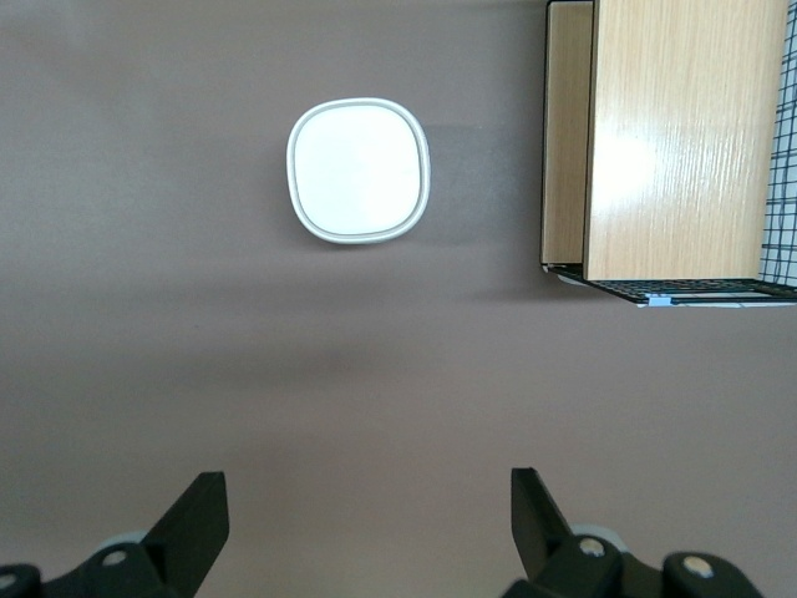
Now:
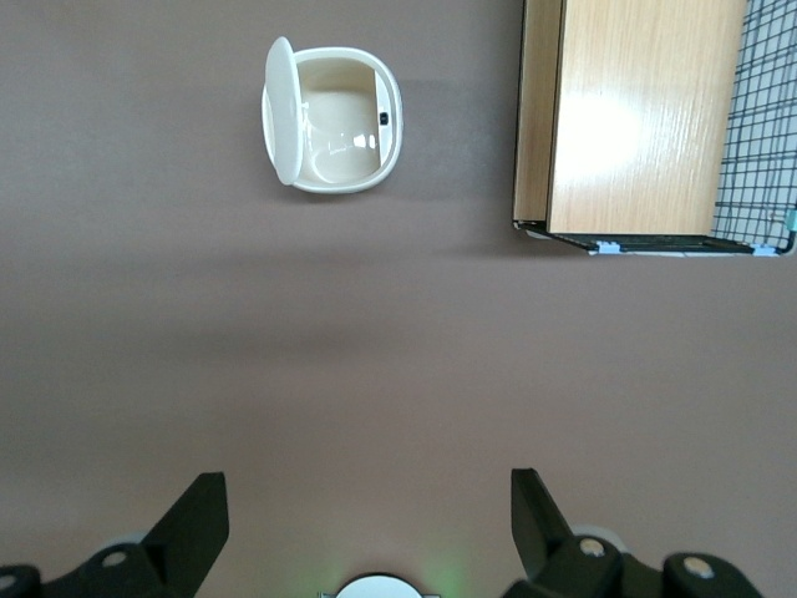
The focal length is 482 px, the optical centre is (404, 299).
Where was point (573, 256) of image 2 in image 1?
[607, 301]
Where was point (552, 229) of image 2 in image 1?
[590, 276]
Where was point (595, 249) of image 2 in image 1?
[645, 302]
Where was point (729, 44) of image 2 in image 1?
[768, 83]
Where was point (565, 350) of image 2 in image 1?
[600, 397]
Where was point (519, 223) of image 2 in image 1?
[549, 267]
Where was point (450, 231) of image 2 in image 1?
[476, 275]
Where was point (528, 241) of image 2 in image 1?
[559, 285]
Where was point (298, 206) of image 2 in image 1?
[320, 253]
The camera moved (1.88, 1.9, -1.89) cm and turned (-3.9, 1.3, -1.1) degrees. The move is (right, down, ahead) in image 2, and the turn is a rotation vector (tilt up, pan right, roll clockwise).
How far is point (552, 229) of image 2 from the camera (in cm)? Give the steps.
In image 1: (590, 276)
Lens distortion: small
With the camera's turn undone = (590, 276) rotated by (3.9, -1.3, 1.1) degrees = (579, 247)
Disparity in x = 579 - 552 = 27 px
Pixels from centre = 579 - 404 = 175 px
Depth = (focal length * move right - pixels from centre * move ahead) / disparity = (482 * 1.88 - 175 * (-1.89)) / 27 = (906.16 - (-330.75)) / 27 = 1236.91 / 27 = 45.8 cm
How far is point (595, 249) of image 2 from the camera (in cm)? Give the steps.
In image 1: (645, 302)
Lens distortion: small
With the camera's turn undone = (645, 302) rotated by (3.9, -1.3, 1.1) degrees = (632, 274)
Disparity in x = 632 - 595 = 37 px
Pixels from centre = 632 - 404 = 228 px
Depth = (focal length * move right - pixels from centre * move ahead) / disparity = (482 * 1.88 - 228 * (-1.89)) / 37 = (906.16 - (-430.92)) / 37 = 1337.08 / 37 = 36.1 cm
